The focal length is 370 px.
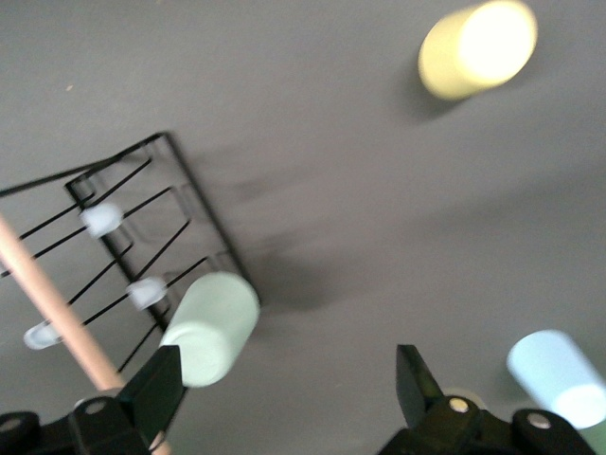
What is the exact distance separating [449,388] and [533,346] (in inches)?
4.62

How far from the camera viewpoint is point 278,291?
44.2 centimetres

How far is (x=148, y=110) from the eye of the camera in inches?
14.86

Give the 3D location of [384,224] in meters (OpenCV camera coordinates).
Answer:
(0.088, -0.005, 0.409)

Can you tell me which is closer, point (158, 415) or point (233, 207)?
point (158, 415)

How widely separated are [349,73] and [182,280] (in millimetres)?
298

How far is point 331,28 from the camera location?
1.137ft

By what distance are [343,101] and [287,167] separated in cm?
8.8

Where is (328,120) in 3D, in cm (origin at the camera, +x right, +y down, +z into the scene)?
(2.3, -11.0, 37.4)

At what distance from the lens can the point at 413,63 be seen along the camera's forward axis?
354 millimetres

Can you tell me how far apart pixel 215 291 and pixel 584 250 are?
15.99 inches

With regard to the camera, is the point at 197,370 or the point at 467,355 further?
the point at 467,355

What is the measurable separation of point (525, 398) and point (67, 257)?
61.0cm

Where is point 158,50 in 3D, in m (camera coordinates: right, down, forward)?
(-0.145, -0.176, 0.358)

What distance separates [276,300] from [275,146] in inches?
7.26

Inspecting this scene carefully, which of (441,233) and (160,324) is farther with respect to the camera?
(160,324)

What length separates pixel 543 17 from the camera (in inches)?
13.26

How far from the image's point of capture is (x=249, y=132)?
38.1cm

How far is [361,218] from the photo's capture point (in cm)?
40.8

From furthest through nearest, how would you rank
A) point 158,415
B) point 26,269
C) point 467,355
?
point 467,355, point 26,269, point 158,415

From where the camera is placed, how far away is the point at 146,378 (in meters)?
0.122

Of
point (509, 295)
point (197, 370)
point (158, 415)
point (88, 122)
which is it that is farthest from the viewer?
point (509, 295)

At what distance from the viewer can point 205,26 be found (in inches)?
13.77
